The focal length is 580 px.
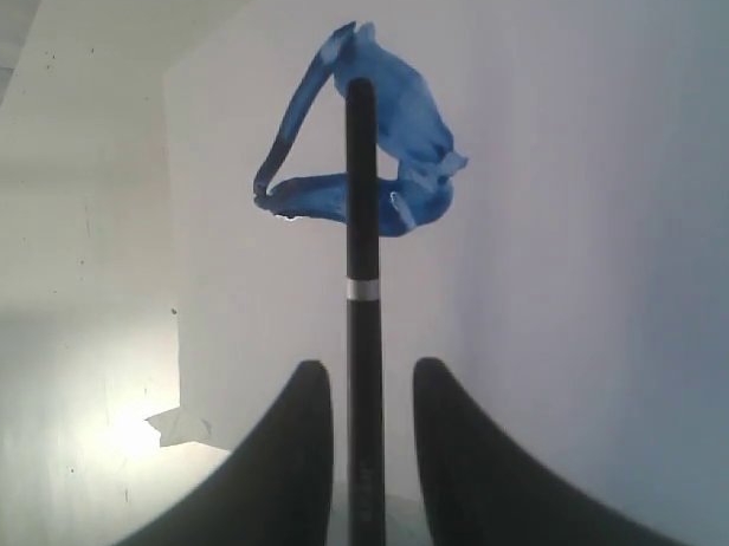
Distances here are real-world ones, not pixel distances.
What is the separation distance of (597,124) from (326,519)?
115 mm

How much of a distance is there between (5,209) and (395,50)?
67.3 cm

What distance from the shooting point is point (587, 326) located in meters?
0.155

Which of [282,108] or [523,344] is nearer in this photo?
[523,344]

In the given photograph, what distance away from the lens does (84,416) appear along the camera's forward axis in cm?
47.8

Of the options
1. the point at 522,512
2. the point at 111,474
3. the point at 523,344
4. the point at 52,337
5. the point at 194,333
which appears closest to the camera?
the point at 522,512

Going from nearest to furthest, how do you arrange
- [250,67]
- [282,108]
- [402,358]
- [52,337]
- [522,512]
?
[522,512] < [402,358] < [282,108] < [250,67] < [52,337]

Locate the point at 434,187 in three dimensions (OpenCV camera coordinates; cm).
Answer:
(2.3, -2.8, 19.1)

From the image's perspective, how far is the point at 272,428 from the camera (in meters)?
0.091

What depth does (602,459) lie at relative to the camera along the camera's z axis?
153mm

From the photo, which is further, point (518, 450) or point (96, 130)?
point (96, 130)

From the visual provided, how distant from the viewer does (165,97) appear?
0.355 metres

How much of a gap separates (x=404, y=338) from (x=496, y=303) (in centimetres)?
4.1

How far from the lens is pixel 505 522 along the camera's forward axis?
65mm

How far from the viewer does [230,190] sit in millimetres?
296

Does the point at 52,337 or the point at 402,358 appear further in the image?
the point at 52,337

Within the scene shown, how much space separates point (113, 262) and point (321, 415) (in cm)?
36.9

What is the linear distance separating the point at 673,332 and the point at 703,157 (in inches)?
1.61

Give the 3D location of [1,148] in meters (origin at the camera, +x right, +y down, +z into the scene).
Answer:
(-0.454, -0.157, 0.728)

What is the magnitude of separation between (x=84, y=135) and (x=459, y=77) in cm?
39.2

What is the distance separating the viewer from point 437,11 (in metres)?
0.191

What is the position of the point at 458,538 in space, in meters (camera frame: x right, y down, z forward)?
(0.011, 0.032, 0.073)

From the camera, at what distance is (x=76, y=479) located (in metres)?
0.495
